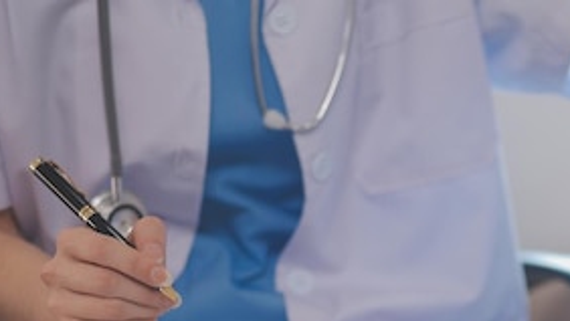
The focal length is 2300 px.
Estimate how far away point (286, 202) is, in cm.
185.2
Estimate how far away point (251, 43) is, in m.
1.80
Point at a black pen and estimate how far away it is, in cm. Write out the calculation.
Location: (83, 206)
Edge pixels: (33, 160), (180, 301)
Span in pixels = √((180 - 33)² + (301 - 160)²) = 204 px
Physical span ≈ 13.9 cm
Distance from the camera = focal length × physical span / span in pixels = 2300 × 13.9 / 204 = 156.7 cm
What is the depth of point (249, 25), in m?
1.80
